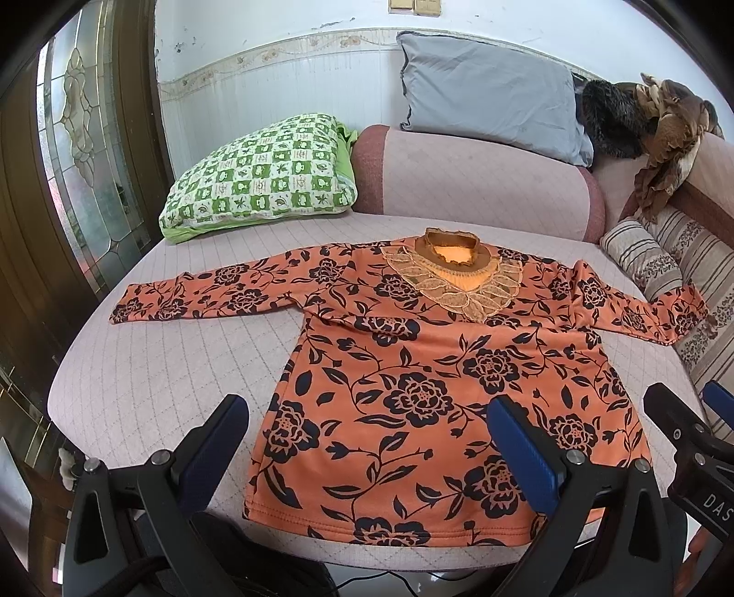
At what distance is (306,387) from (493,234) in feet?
1.896

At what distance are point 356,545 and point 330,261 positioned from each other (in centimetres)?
43.1

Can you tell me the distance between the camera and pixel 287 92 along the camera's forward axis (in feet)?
2.495

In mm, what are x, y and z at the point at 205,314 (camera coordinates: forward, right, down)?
(398, -253, 0)

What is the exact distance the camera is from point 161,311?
1.301ft

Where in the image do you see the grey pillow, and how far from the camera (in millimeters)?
[491, 87], 568 millimeters

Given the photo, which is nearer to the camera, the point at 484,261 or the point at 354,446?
the point at 354,446

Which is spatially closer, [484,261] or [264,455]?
[264,455]

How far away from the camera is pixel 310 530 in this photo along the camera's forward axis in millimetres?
194

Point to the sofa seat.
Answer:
(151,391)

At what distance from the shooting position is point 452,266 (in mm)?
496

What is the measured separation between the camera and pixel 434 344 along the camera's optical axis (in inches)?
13.88

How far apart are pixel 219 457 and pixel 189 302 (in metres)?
0.437

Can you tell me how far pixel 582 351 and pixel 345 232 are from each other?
524mm

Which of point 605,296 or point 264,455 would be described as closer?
point 264,455

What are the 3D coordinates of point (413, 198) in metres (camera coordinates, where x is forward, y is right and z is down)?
(0.694, 0.128, -0.306)

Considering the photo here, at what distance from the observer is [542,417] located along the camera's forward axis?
0.874ft

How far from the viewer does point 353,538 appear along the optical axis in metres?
0.191

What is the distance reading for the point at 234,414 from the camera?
96mm
